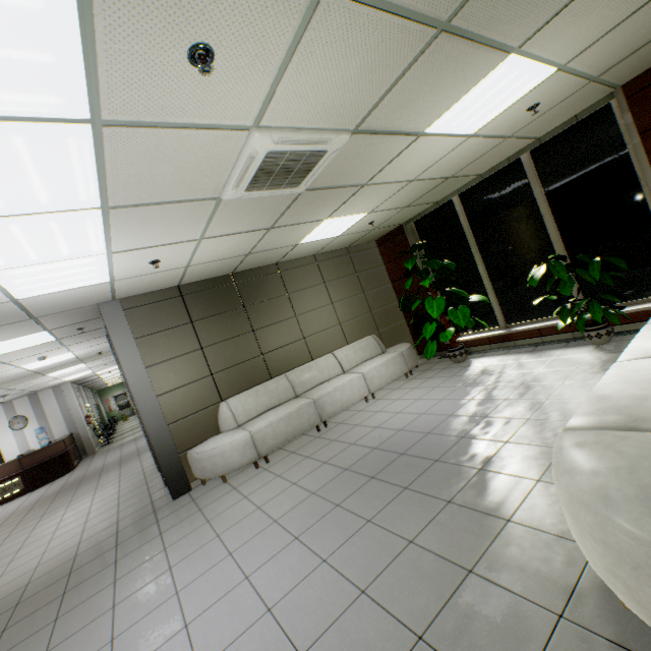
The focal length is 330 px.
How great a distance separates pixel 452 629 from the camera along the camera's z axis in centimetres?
173

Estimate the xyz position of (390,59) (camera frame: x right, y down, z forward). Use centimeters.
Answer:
(44, -182, 223)

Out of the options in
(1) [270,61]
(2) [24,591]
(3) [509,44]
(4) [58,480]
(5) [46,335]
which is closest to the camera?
(1) [270,61]

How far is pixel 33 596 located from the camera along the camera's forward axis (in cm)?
376

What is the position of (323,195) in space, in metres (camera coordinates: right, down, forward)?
(-0.02, -1.67, 4.18)

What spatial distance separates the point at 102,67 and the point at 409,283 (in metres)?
5.90

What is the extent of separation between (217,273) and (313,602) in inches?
197

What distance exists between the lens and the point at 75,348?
25.4ft

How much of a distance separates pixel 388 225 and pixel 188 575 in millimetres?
6764

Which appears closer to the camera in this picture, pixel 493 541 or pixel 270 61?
pixel 270 61

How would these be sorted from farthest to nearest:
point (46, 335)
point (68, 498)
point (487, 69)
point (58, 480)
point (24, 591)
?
1. point (58, 480)
2. point (68, 498)
3. point (46, 335)
4. point (24, 591)
5. point (487, 69)

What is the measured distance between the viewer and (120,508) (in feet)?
18.6

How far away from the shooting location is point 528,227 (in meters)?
5.80

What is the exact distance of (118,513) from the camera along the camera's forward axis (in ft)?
17.9

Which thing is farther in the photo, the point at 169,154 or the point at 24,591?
the point at 24,591

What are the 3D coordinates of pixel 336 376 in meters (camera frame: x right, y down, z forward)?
(0.22, 1.08, 6.84)

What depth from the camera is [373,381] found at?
21.3 ft

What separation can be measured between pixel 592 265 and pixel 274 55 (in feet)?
16.0

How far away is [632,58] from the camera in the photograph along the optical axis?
3.61 metres

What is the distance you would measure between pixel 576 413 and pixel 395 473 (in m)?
1.87

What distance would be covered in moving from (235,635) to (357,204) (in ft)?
16.4

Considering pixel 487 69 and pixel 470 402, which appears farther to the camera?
pixel 470 402

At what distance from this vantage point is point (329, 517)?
3127 mm
